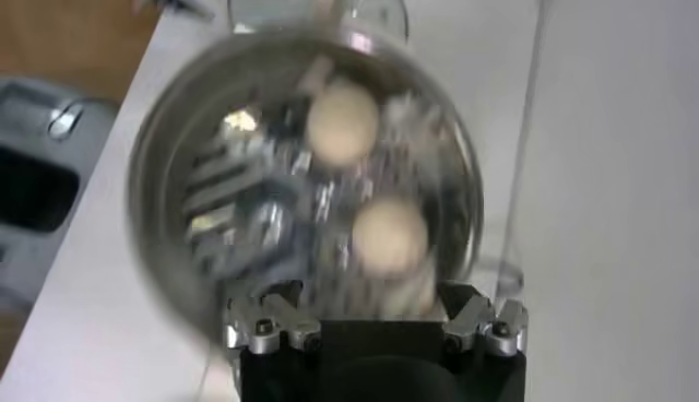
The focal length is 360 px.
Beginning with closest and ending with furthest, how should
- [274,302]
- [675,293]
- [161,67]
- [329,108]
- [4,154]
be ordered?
[274,302]
[329,108]
[161,67]
[675,293]
[4,154]

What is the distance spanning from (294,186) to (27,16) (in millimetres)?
1335

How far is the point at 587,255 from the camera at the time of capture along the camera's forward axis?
599 millimetres

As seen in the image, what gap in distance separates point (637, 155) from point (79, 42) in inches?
60.44

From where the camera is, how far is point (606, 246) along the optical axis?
2.008 feet

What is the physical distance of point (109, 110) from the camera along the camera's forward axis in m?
0.913

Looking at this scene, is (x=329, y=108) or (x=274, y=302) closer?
(x=274, y=302)

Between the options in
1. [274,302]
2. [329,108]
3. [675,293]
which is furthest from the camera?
[675,293]

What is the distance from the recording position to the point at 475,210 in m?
0.324

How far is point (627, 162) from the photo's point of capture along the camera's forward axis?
0.645 meters

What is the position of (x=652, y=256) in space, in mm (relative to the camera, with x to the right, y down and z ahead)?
(535, 96, 634)

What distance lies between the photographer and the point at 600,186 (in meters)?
0.625

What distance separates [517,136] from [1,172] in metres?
1.022

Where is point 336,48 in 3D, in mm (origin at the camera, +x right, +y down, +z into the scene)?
(-16, -147, 340)

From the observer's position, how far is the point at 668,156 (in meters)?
0.672

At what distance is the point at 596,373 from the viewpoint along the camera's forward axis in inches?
22.03

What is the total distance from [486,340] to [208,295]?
24.5 centimetres

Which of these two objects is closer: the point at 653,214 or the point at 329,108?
the point at 329,108

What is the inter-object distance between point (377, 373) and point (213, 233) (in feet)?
0.815

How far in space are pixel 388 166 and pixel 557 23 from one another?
19.89 inches

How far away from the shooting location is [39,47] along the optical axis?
110.3 centimetres

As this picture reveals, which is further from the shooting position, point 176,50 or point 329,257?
point 176,50

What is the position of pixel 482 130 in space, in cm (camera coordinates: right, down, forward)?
(21.6, -12.1, 59.9)
